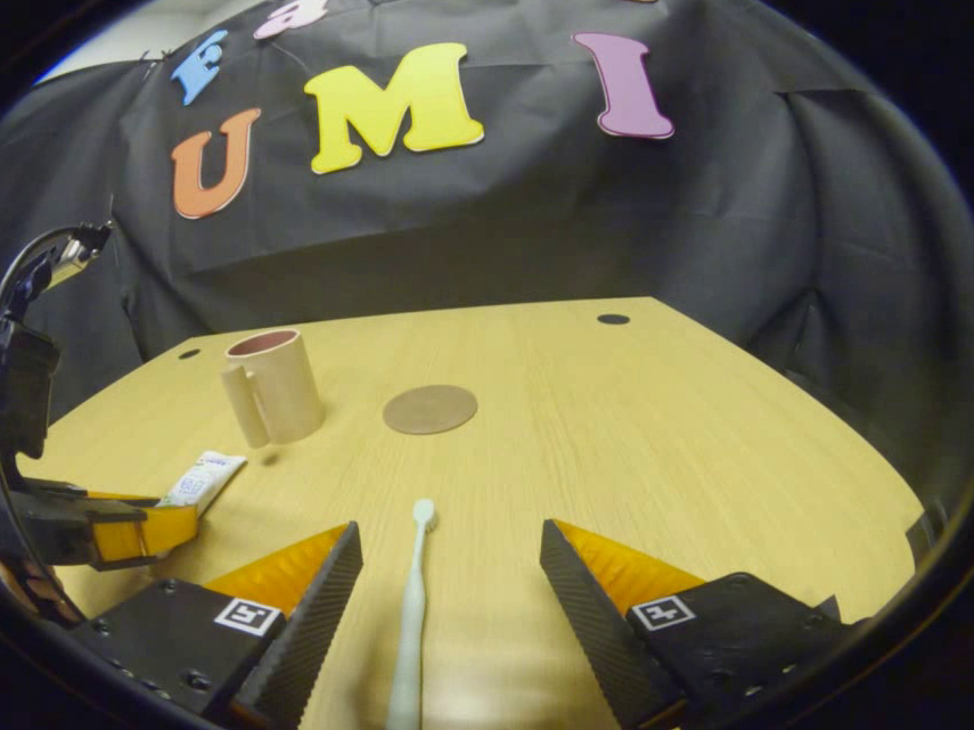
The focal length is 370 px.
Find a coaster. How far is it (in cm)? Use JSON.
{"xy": [431, 409], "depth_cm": 34.0}
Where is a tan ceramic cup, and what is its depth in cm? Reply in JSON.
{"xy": [269, 383], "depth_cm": 28.6}
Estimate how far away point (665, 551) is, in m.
0.15
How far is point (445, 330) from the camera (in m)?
0.56
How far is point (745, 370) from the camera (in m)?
0.32
